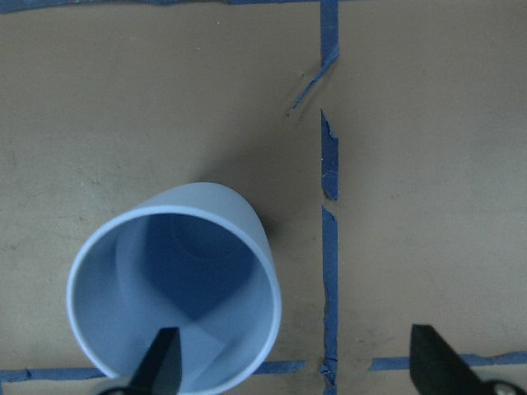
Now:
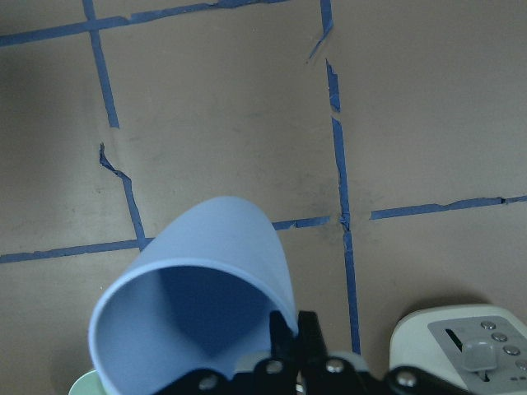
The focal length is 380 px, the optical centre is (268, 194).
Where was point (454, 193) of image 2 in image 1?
[505, 341]
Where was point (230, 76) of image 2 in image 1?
[154, 124]
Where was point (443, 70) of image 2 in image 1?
[513, 149]
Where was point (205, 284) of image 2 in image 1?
out of view
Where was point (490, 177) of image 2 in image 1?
out of view
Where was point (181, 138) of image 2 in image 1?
[62, 218]
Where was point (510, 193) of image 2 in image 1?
out of view
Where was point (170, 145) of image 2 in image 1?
[41, 227]
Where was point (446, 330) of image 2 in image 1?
out of view
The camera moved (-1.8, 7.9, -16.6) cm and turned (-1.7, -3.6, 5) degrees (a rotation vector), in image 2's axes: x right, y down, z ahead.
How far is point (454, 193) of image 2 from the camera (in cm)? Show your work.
In image 1: (505, 341)
Lens distortion: small
Corrected for the turn = (505, 341) rotated by (1.7, 3.6, -5) degrees = (549, 311)
Shift in y = 311 − 193 = 118 px
Pixels from centre = 311 − 194 = 117 px
Depth = (focal length × move down − pixels from centre × move ahead) / shift = (380 × 7.9 − 117 × (-16.6)) / 118 = (3002 − (-1942.2)) / 118 = 4944.2 / 118 = 41.9 cm
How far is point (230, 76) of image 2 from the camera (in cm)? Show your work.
In image 1: (154, 124)
Lens distortion: small
Corrected for the turn = (154, 124) rotated by (1.7, 3.6, -5) degrees = (173, 123)
Shift in x = 173 − 230 = -57 px
Pixels from centre = 173 − 268 = -95 px
Depth = (focal length × move right − pixels from centre × move ahead) / shift = (380 × (-1.8) − (-95) × (-16.6)) / (-57) = (-684 − 1577) / (-57) = -2261 / (-57) = 39.7 cm
